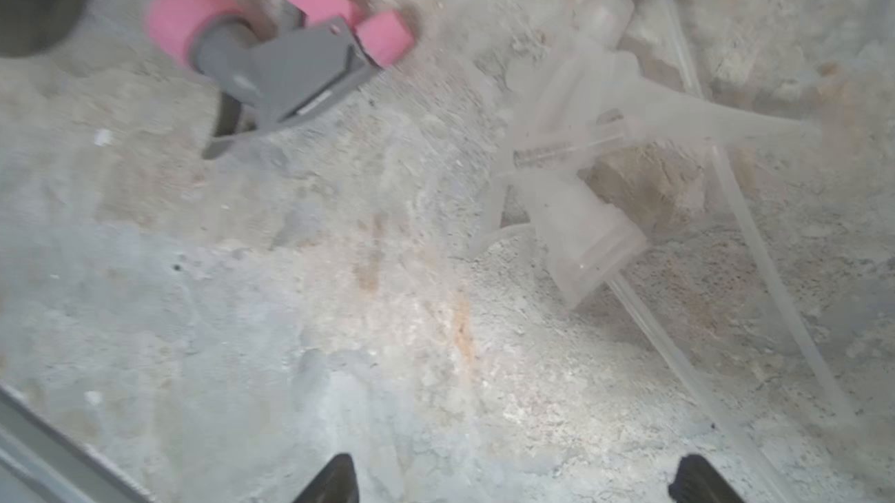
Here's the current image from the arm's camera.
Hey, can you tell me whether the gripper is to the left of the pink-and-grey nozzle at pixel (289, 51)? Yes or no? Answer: No
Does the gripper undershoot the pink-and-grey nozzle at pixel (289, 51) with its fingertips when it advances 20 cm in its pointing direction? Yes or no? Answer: No
